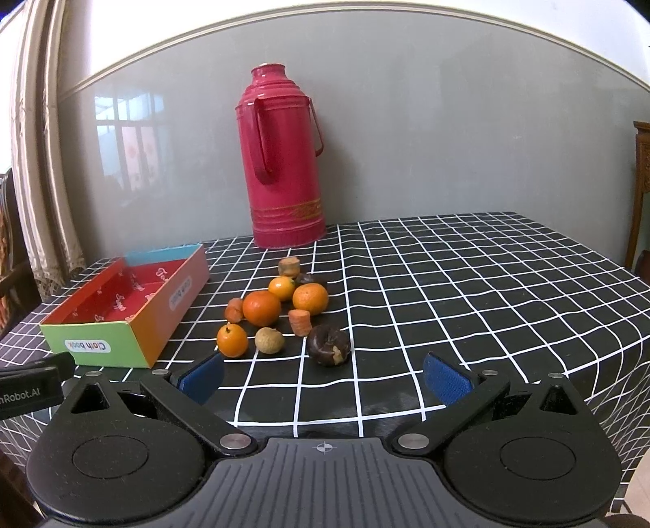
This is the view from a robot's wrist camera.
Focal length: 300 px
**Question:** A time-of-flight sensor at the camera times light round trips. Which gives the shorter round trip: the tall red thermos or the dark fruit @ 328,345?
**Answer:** The dark fruit

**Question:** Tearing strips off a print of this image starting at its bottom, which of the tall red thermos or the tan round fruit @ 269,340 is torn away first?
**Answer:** The tan round fruit

